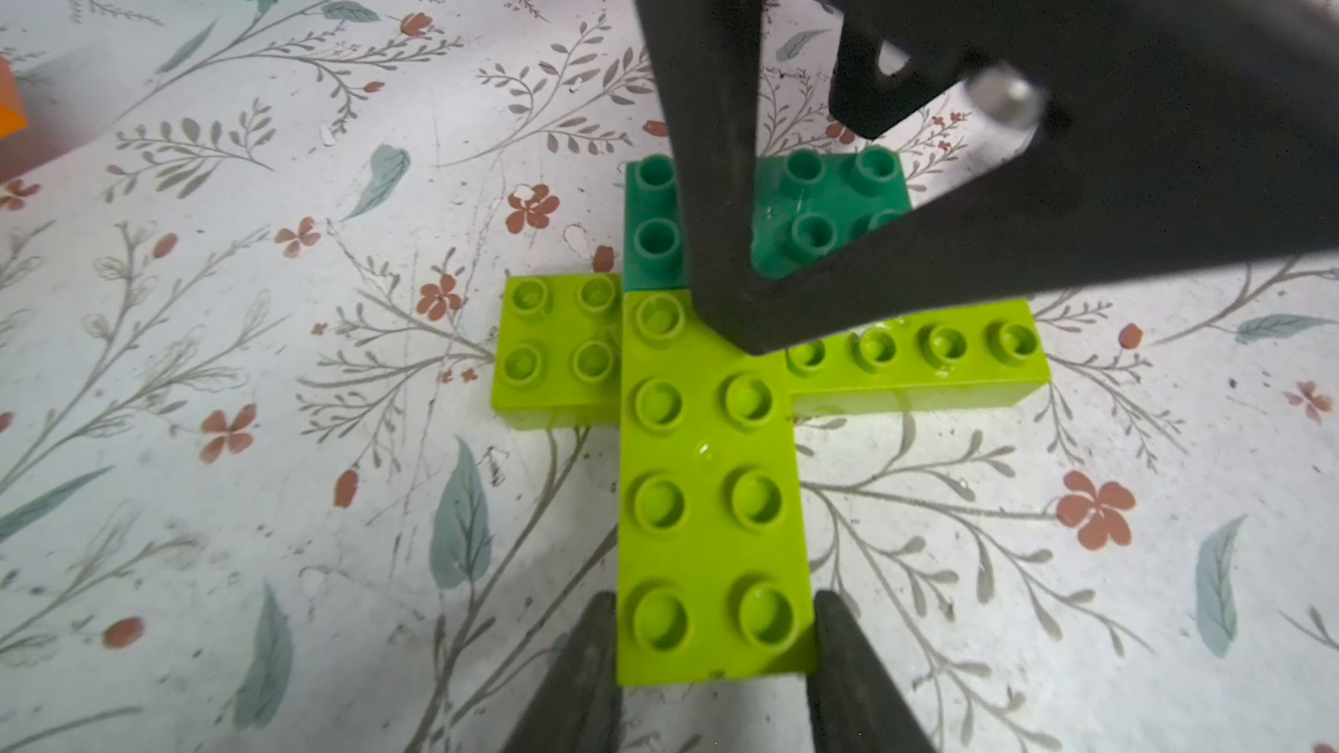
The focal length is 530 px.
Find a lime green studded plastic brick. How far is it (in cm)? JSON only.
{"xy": [715, 594], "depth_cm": 8.8}
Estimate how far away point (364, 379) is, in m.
0.136
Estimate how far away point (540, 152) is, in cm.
16.6
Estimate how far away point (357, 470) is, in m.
0.126
